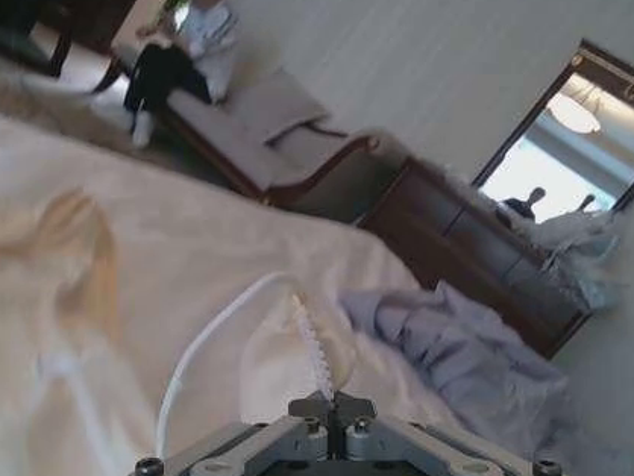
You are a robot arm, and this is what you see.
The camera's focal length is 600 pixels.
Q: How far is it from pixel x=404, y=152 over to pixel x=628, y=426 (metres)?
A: 1.79 m
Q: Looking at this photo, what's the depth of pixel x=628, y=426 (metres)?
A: 2.97 m
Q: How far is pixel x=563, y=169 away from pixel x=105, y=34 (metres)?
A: 3.69 m
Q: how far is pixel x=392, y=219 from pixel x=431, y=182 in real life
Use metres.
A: 0.27 m
